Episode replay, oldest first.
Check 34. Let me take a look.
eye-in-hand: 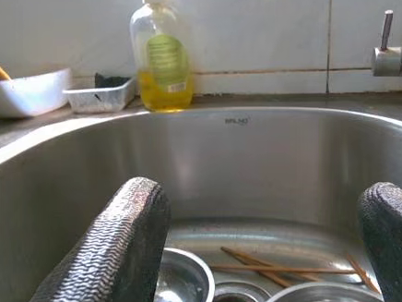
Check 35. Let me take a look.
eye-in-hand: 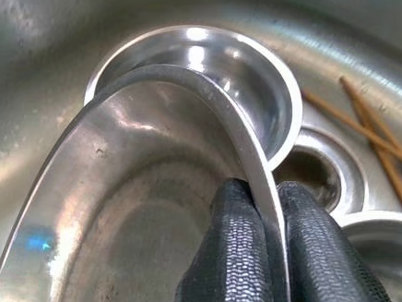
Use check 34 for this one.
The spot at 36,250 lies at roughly 41.6 centimeters from the camera.
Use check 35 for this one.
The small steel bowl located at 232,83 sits 32.9 centimeters from the camera.
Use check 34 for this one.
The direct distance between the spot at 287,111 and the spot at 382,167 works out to 13.6 centimeters.
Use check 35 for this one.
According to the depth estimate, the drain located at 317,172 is 31.1 centimeters from the camera.
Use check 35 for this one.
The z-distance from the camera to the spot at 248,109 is 31.7 centimeters.
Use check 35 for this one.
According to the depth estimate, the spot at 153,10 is 33.7 centimeters from the camera.
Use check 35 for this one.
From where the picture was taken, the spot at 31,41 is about 29.0 centimeters away.
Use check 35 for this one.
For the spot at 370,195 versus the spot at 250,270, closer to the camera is the spot at 250,270.
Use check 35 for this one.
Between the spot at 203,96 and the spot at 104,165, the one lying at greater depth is the spot at 104,165.
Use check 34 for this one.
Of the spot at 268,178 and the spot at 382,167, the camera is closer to the spot at 382,167.
